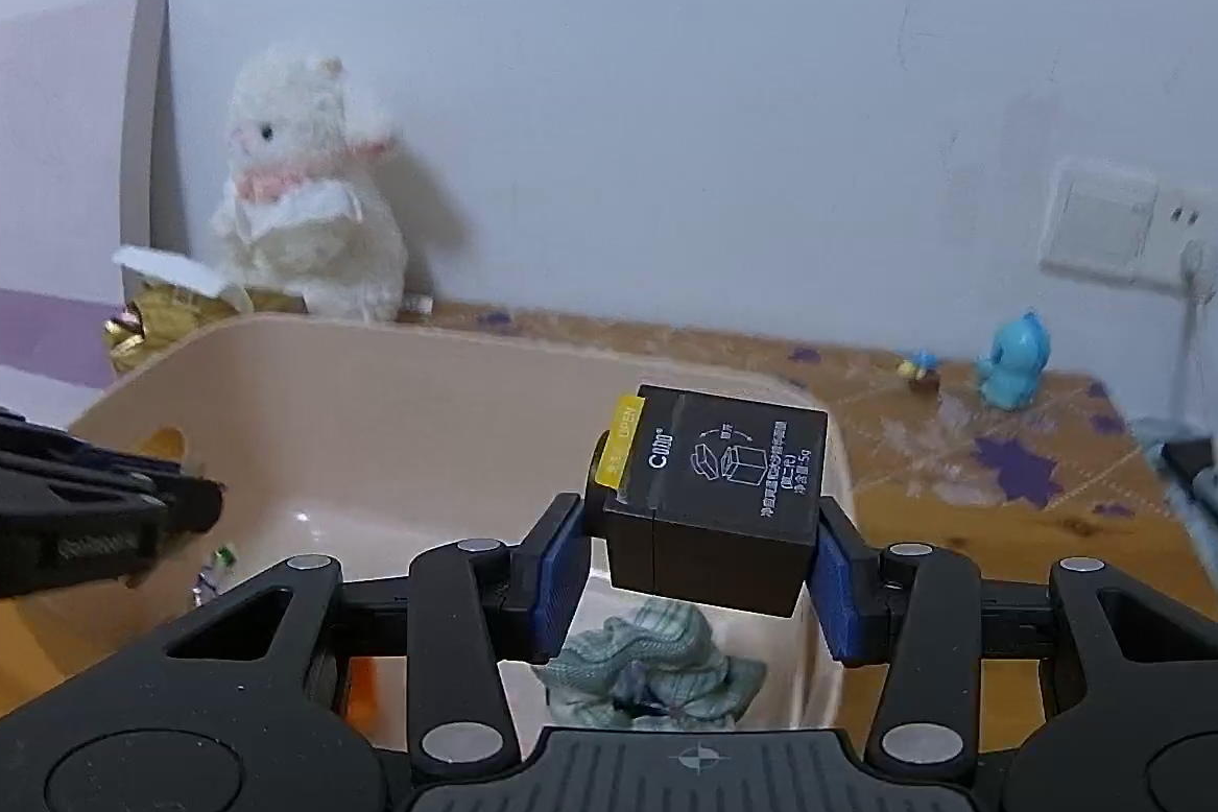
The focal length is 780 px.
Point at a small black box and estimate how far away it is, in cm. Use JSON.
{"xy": [719, 502], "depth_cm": 12.7}
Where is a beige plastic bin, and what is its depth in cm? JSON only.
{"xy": [369, 398], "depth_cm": 34.2}
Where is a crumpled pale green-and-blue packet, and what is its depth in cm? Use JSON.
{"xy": [657, 659], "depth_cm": 24.7}
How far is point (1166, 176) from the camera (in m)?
0.533
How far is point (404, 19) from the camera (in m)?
0.549
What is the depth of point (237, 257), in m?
0.508
